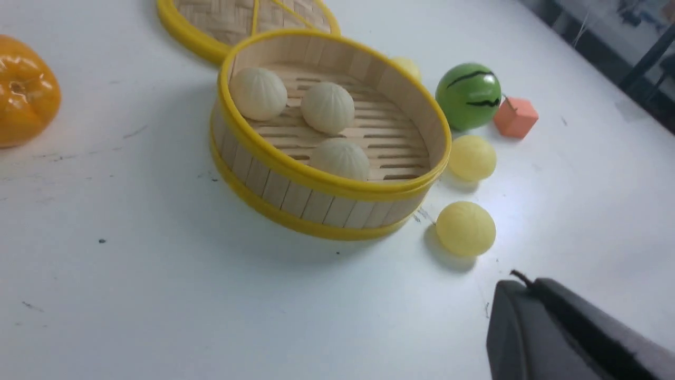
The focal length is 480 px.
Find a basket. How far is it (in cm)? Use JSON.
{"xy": [336, 207], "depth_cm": 37.9}
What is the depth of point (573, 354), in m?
0.09
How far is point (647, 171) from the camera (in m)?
0.69
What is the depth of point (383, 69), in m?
0.51
